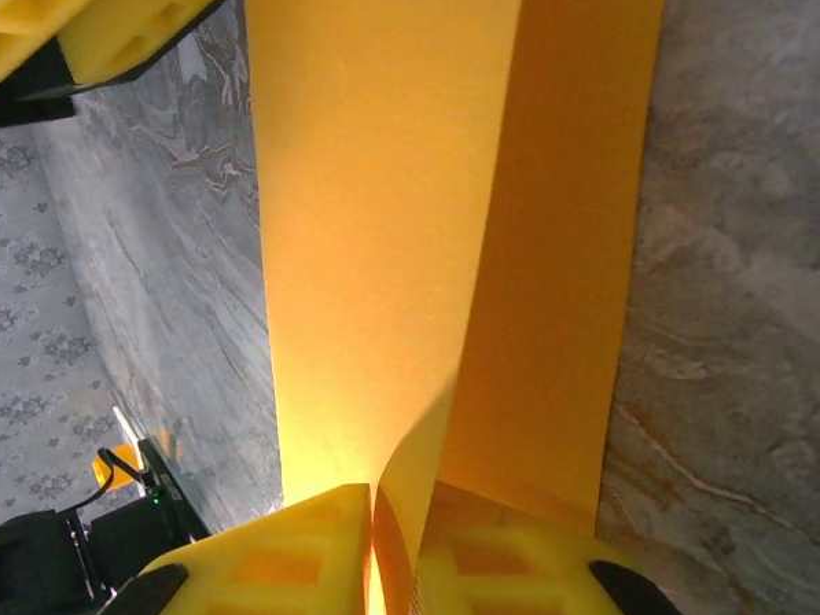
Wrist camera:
Operator: In a straight line, how far is the orange-yellow paper seen at (425, 102) from the fingertips?
[A] 144 millimetres
[B] 305 millimetres
[C] 68 millimetres
Robot: C
